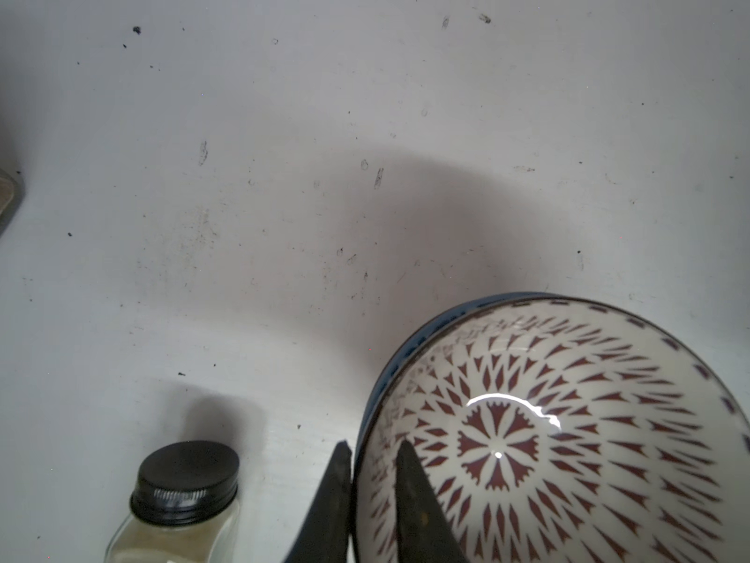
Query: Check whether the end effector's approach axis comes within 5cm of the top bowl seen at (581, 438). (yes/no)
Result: No.
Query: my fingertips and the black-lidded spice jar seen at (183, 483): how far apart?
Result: About 9.7cm straight-line.
